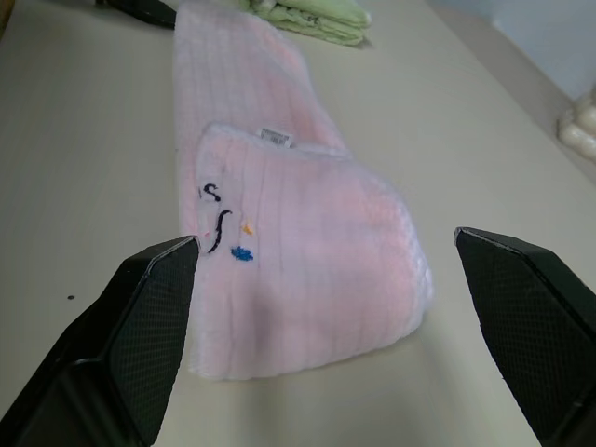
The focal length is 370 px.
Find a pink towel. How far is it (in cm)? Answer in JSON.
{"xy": [278, 243], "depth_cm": 20.0}
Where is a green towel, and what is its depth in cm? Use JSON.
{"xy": [313, 18], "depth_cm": 41.9}
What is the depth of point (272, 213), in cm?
21.0
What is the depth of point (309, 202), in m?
0.222
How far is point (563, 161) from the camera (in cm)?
46.6
